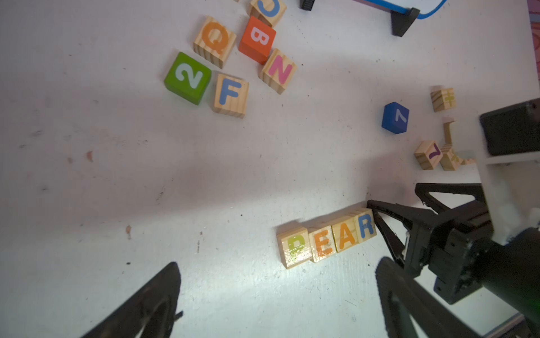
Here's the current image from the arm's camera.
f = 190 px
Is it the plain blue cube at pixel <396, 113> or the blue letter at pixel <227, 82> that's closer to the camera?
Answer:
The blue letter
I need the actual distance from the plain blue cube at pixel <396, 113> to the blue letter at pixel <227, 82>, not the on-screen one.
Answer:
21.7 centimeters
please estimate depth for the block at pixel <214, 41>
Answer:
17.4 centimeters
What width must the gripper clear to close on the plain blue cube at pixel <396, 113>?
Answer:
3.2 centimeters
